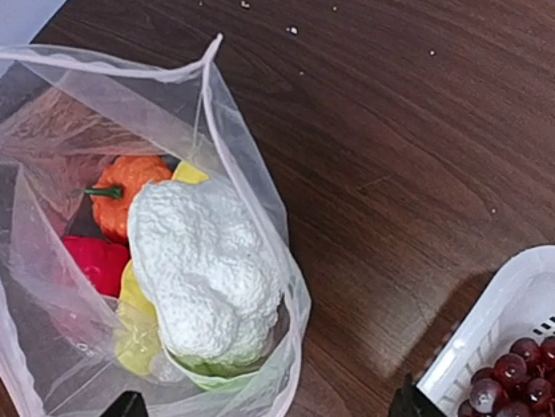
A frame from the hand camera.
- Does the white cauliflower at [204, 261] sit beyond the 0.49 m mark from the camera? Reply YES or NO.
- NO
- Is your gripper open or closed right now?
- It's open.
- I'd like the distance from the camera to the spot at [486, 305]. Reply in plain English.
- Depth: 0.208 m.
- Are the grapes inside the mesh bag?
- No, they're in the white basket.
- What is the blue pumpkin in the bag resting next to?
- The pumpkin in the bag is orange, not blue, and it sits next to the cauliflower and a red item.
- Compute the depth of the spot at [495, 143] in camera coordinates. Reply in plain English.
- About 0.336 m from the camera.
